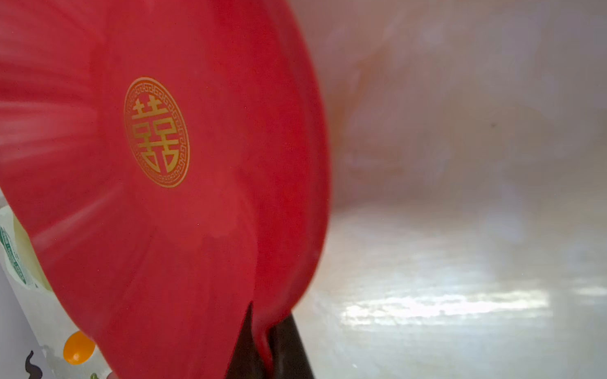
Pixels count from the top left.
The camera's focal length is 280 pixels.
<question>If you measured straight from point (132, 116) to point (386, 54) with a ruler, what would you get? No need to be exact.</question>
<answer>~5 inches.</answer>
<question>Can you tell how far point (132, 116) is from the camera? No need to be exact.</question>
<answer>~6 inches.</answer>
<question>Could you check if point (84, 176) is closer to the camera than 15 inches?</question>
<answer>Yes.</answer>
